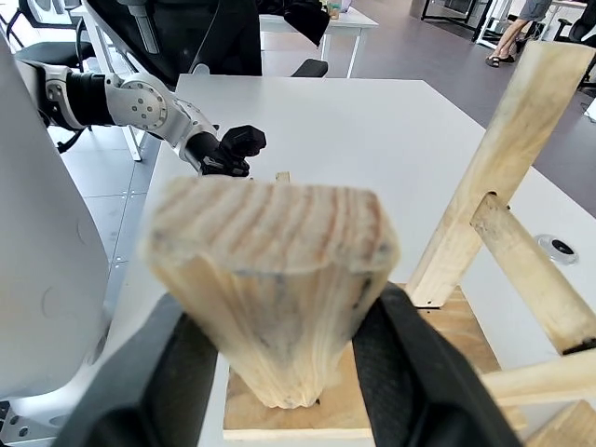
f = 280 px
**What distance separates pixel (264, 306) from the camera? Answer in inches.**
2.6

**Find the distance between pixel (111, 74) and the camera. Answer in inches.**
13.5

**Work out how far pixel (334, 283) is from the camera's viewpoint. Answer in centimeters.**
6.3

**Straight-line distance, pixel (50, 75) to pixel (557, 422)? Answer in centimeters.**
60.2

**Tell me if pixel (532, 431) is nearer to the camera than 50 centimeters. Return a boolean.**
True

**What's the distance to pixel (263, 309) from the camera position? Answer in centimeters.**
6.6

